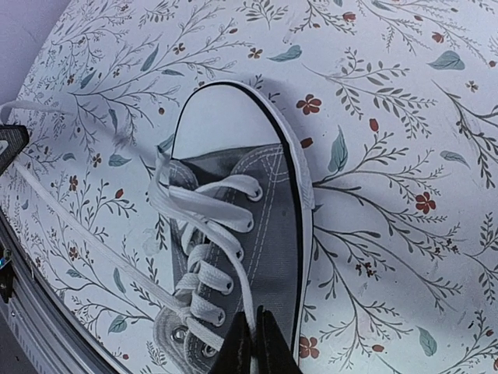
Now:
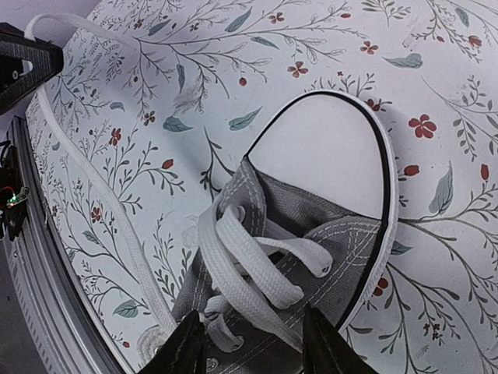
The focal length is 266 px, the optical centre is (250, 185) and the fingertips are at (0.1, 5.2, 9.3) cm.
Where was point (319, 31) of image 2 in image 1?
[213, 51]
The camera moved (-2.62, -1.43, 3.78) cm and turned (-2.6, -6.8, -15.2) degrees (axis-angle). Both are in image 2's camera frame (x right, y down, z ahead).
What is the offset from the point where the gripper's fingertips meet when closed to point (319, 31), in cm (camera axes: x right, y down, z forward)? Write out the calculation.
In image 1: (213, 51)
Lens distortion: too large to triangulate
Estimated depth ~ 17.4 cm
Right of the camera ~ 5.3 cm
Down from the camera ~ -11.7 cm
Offset = (right, down, depth) - fingertips = (5.3, -11.7, 17.4) - (0.1, 5.2, 9.3) = (5.2, -16.9, 8.1) cm
Between the fingers? no
